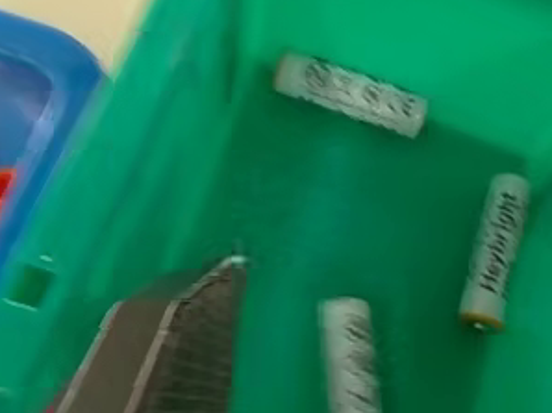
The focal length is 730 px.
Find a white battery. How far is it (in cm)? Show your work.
Pixel: (356, 95)
Endpoints: (278, 69), (424, 118)
Size in pixels = sqrt((424 - 278)^2 + (118 - 69)^2) = 154 px
True size: about 5.1 cm
Distance from the camera = focal length * true size / size in pixels = 730 * 5.1 / 154 = 24.2 cm
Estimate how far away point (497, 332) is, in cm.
22.9
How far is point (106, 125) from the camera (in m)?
0.144
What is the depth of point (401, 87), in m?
0.245
